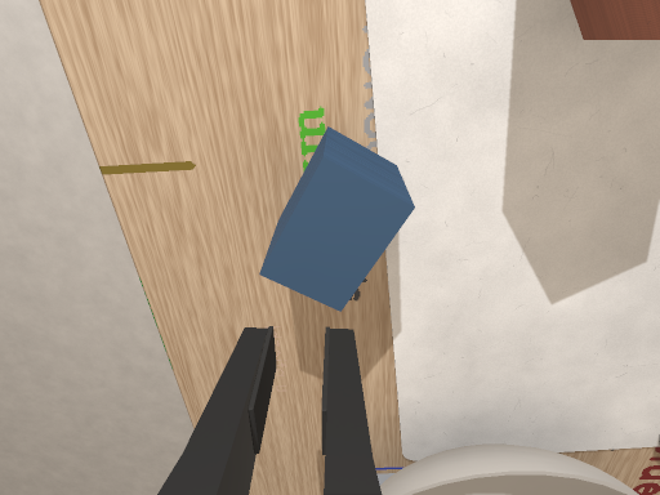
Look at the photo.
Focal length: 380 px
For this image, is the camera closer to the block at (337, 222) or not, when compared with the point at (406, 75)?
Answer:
yes
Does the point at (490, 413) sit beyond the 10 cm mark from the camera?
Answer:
yes
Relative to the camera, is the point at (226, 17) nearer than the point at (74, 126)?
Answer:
yes
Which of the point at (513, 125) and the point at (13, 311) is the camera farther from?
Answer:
the point at (13, 311)
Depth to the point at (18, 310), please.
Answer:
approximately 107.3 cm
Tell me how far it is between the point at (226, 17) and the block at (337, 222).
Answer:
approximately 8.8 cm
